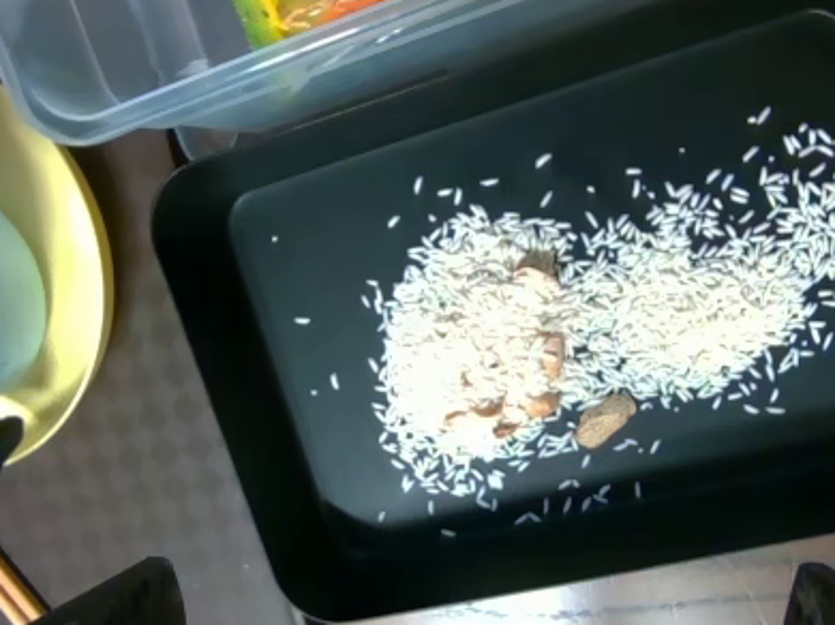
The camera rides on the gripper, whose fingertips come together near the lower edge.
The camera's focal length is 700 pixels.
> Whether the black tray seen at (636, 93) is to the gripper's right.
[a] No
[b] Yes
[b] Yes
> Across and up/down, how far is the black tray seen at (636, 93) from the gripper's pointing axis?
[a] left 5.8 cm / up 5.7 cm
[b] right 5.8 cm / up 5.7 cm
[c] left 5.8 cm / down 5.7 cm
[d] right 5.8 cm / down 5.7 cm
[b] right 5.8 cm / up 5.7 cm
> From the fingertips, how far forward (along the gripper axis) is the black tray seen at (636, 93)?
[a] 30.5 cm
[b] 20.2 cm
[b] 20.2 cm
